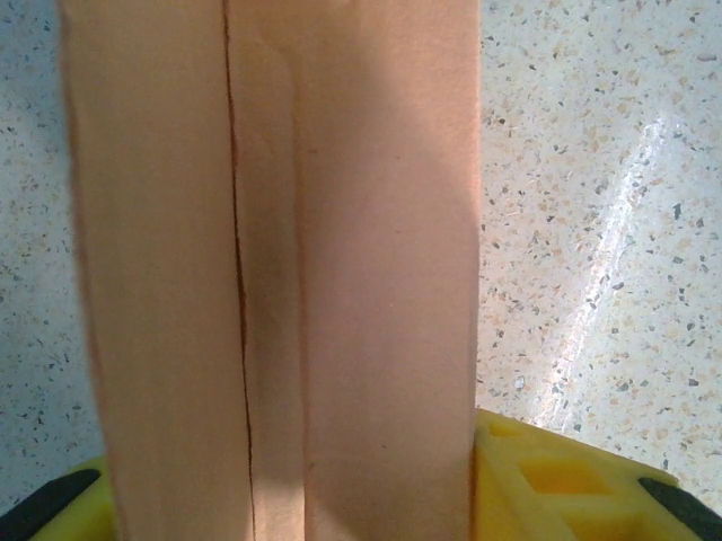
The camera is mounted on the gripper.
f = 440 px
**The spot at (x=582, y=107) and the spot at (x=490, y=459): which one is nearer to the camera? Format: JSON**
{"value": "spot at (x=490, y=459)"}

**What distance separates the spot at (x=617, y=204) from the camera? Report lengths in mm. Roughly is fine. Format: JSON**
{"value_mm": 161}

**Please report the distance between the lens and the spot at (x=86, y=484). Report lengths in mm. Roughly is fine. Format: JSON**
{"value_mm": 61}

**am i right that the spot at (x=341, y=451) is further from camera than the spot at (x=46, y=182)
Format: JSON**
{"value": false}

